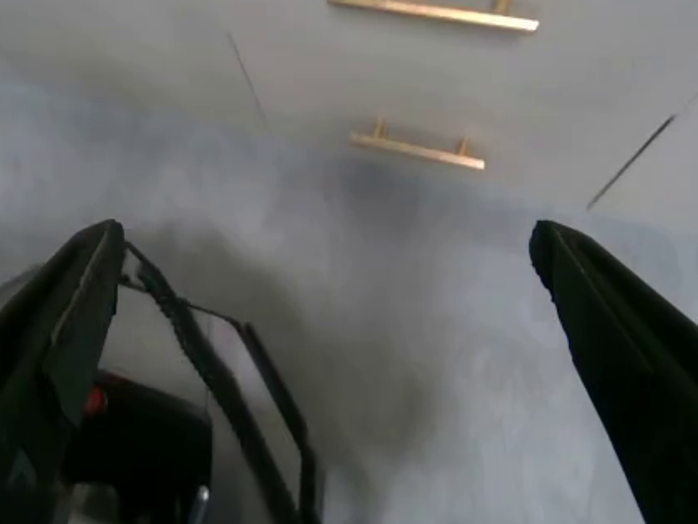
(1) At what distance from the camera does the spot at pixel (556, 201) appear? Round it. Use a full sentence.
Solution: The image puts the spot at pixel (556, 201) at a depth of 28 inches.
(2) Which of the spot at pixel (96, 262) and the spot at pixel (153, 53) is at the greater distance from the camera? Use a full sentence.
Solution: In this photo, of the spot at pixel (96, 262) and the spot at pixel (153, 53), the more distant one is the spot at pixel (153, 53).
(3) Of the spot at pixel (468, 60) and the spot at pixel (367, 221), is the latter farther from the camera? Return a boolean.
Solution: True
